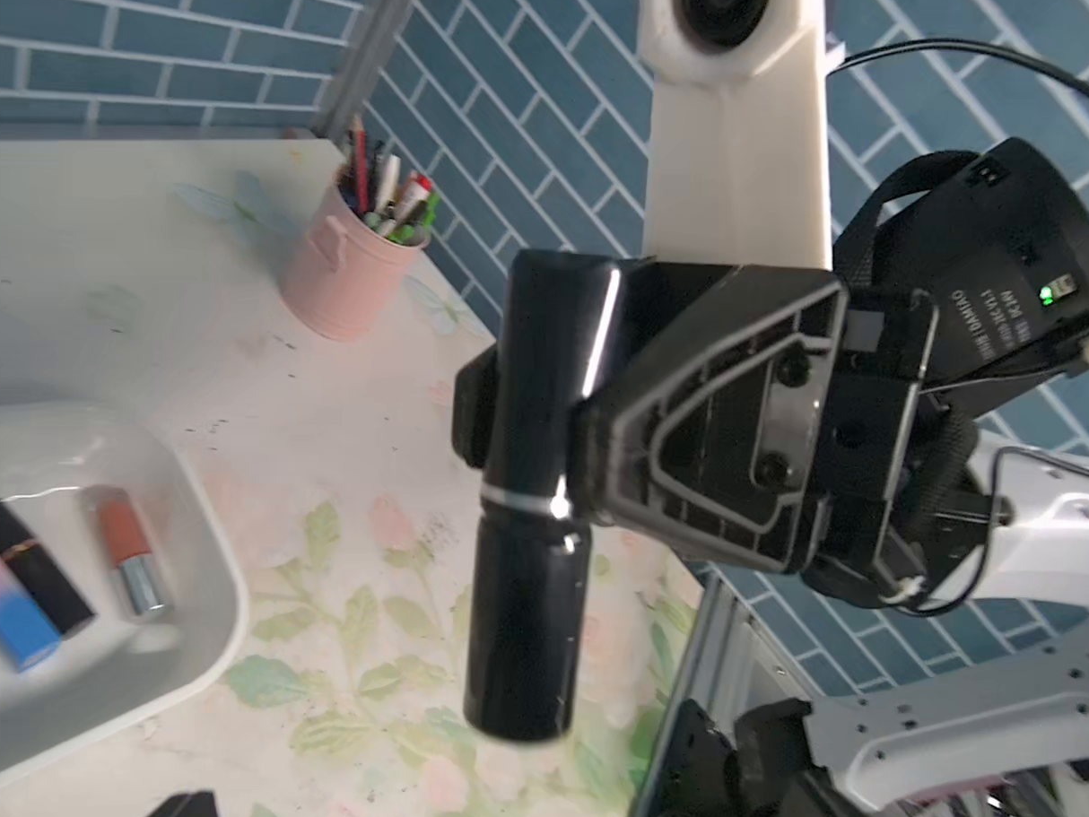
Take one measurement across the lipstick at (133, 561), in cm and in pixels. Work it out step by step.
Physical size ≈ 7.8 cm
Opposite edges: (105, 492), (156, 615)
Apparent size = √((156 - 105)² + (615 - 492)²) = 133 px
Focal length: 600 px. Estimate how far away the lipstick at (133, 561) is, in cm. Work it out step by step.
Distance = focal length · physical size / apparent size = 600 · 7.8 / 133 = 35.2 cm
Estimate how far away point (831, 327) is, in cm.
12.9
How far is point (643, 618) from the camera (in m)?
0.649
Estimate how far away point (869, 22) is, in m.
0.513
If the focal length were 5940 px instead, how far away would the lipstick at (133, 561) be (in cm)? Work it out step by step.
Distance = focal length · physical size / apparent size = 5940 · 7.8 / 133 = 348.4 cm
